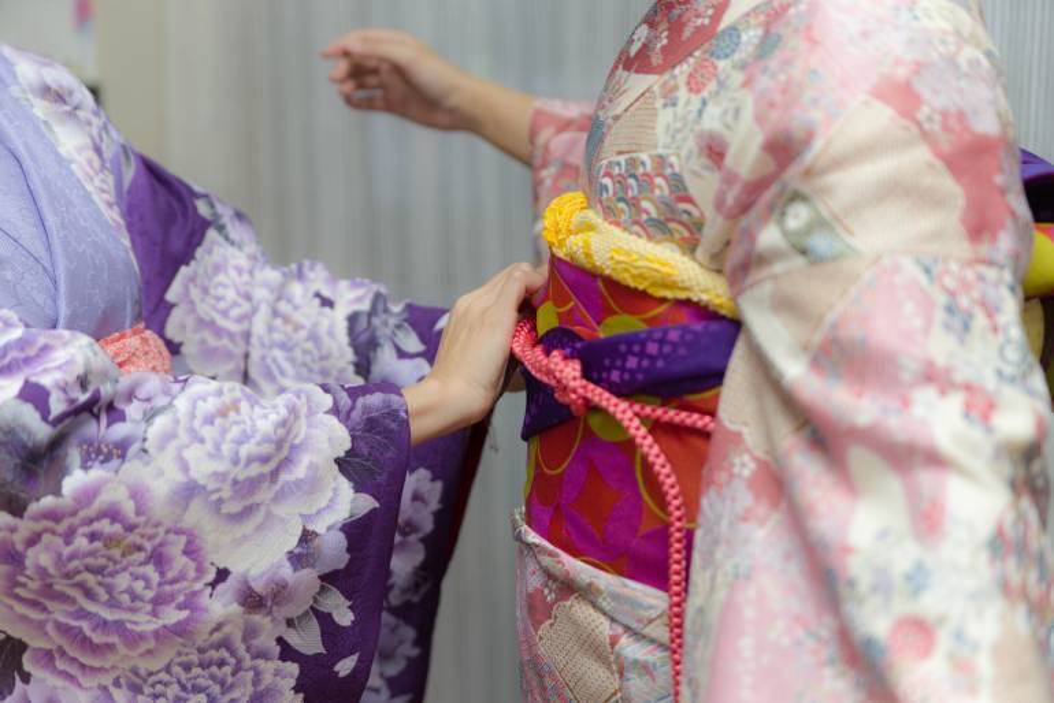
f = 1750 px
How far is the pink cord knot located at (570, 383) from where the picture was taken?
Roughly 1.67 m from the viewpoint.
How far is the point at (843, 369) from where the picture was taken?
About 1.45 m from the camera.
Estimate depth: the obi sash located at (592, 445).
Around 1.68 m.
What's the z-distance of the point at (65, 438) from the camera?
The camera is 1.71 m from the point at (65, 438).
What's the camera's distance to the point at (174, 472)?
The point at (174, 472) sits about 1.72 m away.
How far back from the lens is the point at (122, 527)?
Around 1.72 m.
